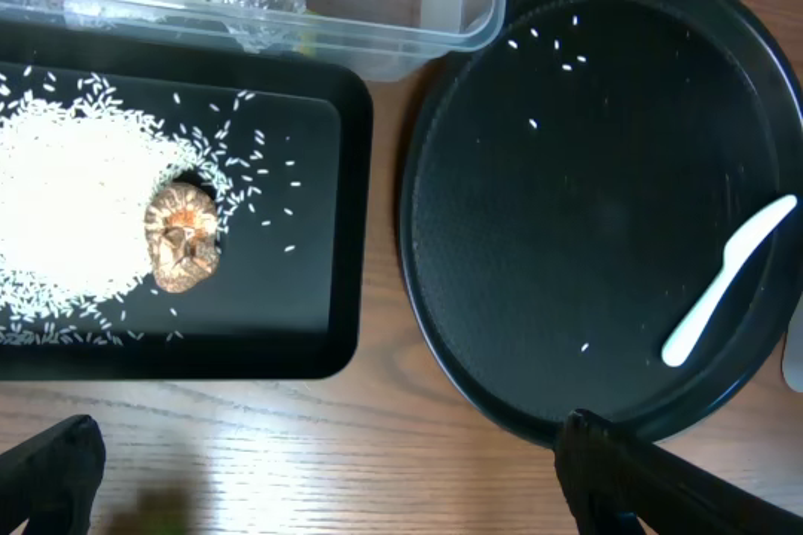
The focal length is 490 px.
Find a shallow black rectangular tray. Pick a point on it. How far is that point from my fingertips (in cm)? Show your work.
Where the fingertips would meet: pixel (326, 438), depth ≈ 9.5 cm
Shallow black rectangular tray: pixel (342, 223), depth ≈ 32.3 cm
Ahead = object depth - fingertip depth = 32.3 - 9.5 = 22.8 cm
Right of the fingertips ≈ 0.8 cm
Down from the fingertips ≈ -6.3 cm
Distance = sqrt(ahead^2 + right^2 + down^2) = sqrt(22.8^2 + 0.8^2 + (-6.3)^2) = 23.7 cm
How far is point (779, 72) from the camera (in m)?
0.378
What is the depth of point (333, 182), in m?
0.322
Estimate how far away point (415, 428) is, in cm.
35.4
